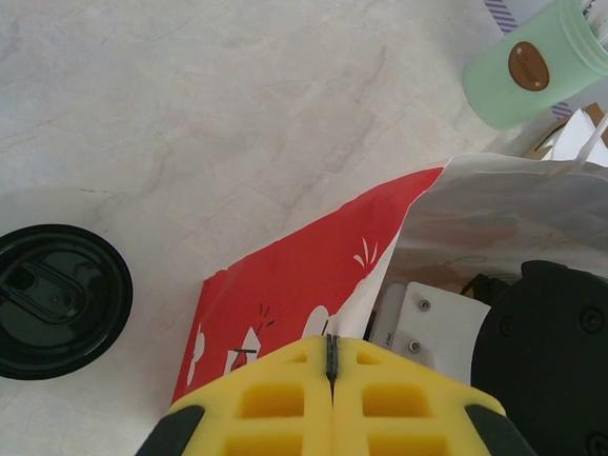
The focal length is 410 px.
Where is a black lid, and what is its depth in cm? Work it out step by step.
Location: (66, 290)
Opposite edges: (66, 225), (66, 373)
Size in the image = 373 - 225 = 148 px
Real size ≈ 8.8 cm
Distance = focal length × real size / size in the image = 410 × 8.8 / 148 = 24.4 cm
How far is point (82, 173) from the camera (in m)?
0.301
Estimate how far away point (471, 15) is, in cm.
59.0
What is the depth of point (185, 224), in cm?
32.5
